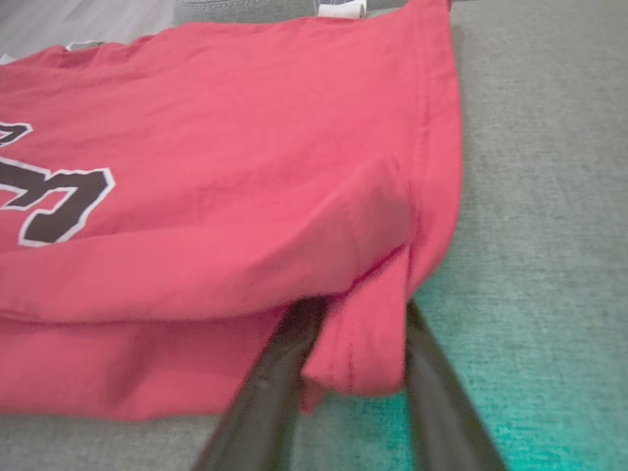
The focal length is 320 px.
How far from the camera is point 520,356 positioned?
0.278 ft

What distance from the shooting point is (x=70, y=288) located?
0.402 ft

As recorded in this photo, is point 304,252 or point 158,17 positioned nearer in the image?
point 304,252

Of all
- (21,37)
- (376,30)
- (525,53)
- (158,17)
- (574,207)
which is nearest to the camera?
(574,207)

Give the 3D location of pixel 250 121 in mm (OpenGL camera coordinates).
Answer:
(-31, 56, -169)

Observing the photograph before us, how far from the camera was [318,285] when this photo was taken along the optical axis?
0.096 meters

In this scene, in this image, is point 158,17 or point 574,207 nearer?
point 574,207

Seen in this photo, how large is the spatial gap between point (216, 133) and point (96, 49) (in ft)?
0.544

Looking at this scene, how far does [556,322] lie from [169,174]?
0.162m

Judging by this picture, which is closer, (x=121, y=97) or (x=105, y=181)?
(x=105, y=181)

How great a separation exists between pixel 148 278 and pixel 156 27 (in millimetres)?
1371

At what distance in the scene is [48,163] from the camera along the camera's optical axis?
0.595 ft

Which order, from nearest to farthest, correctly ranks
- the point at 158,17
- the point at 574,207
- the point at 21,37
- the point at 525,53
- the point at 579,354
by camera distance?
the point at 579,354 → the point at 574,207 → the point at 525,53 → the point at 158,17 → the point at 21,37

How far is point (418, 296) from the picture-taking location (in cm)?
10.1

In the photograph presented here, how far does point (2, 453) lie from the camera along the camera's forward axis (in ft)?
0.347

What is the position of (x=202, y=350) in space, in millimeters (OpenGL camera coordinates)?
(-38, -40, -112)

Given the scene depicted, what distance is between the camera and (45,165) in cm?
18.1

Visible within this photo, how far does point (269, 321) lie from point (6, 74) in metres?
0.278

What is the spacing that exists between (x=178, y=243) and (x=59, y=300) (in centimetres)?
4.9

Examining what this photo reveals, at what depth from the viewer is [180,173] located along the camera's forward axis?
155 mm

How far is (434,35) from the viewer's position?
0.171 m

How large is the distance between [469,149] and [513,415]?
0.099m

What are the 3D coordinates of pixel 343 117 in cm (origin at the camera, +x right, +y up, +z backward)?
(1.4, 5.5, -15.6)
